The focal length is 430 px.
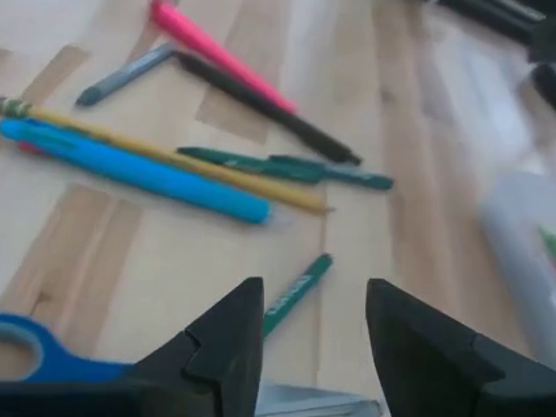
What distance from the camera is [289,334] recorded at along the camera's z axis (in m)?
0.197

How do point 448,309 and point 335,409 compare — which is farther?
point 448,309

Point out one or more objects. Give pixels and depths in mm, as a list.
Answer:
- green pen (296, 287): 207 mm

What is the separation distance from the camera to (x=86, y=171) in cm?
21.0

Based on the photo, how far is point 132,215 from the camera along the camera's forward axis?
205 millimetres

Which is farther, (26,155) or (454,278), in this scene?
(454,278)

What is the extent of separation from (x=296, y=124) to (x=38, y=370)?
0.206 m

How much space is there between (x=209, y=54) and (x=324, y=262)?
173 millimetres

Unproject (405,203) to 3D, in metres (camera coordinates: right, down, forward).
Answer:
(0.086, -0.003, 0.289)

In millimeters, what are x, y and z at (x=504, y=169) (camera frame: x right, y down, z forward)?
(195, -34, 370)

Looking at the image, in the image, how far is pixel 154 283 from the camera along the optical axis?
188 mm

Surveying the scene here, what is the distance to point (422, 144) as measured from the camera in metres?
0.344

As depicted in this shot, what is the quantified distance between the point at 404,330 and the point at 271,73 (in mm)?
277

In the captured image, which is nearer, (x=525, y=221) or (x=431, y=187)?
(x=525, y=221)

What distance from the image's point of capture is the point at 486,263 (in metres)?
0.282

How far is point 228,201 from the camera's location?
0.721ft

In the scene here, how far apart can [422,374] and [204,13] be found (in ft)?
1.101

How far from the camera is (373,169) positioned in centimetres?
30.0
